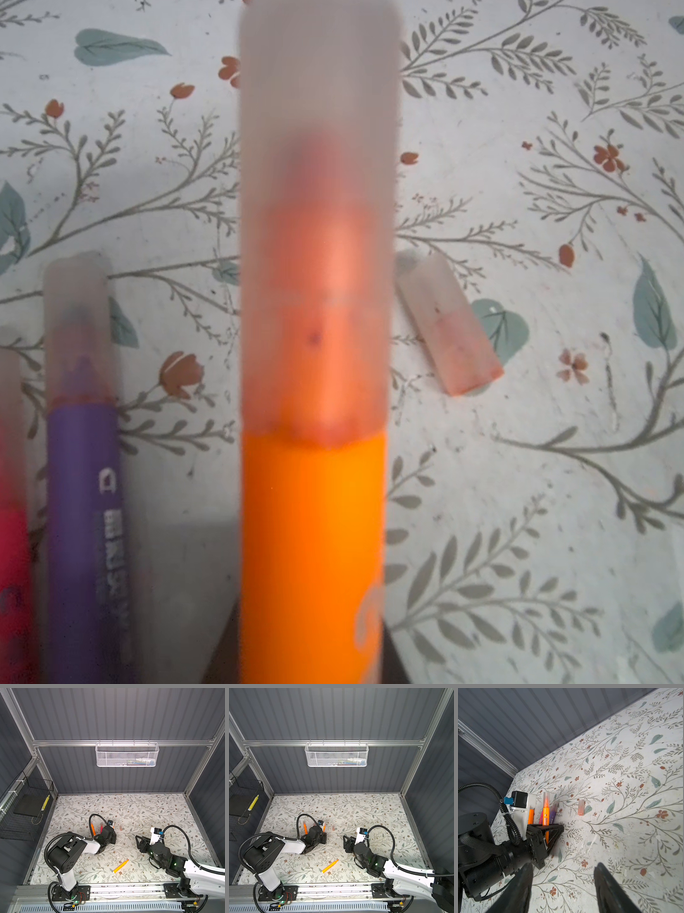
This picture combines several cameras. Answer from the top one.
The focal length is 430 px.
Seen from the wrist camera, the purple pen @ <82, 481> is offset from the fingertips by 4.7 centimeters left.
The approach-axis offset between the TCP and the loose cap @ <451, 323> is 4.9 centimeters.
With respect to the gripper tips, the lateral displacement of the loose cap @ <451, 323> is 4.4 centimeters right.
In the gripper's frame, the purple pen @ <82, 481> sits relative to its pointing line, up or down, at 2.0 centimeters up.
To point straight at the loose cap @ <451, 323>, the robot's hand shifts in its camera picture up.
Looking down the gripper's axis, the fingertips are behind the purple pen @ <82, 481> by 0.8 centimeters.
